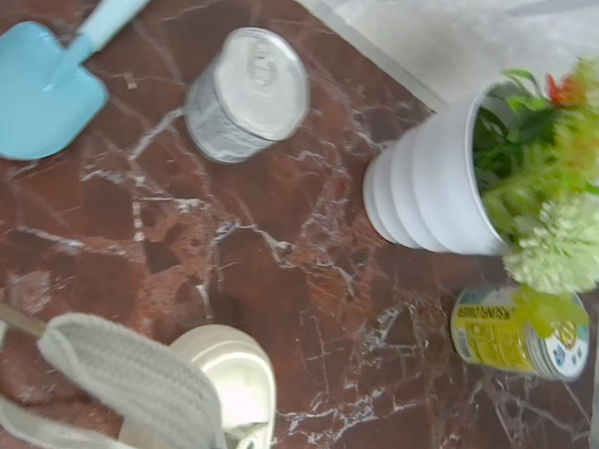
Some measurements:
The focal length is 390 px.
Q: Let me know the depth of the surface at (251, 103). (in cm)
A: Approx. 28.3 centimetres.
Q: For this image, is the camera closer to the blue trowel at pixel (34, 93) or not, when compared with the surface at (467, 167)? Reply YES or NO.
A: YES.
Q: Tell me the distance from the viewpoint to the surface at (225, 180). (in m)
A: Approx. 0.330 metres.
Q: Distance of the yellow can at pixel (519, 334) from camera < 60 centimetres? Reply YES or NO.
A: YES.
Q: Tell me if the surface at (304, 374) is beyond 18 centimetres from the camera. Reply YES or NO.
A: YES.
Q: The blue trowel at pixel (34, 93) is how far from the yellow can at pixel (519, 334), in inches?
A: Approx. 17.9 inches.
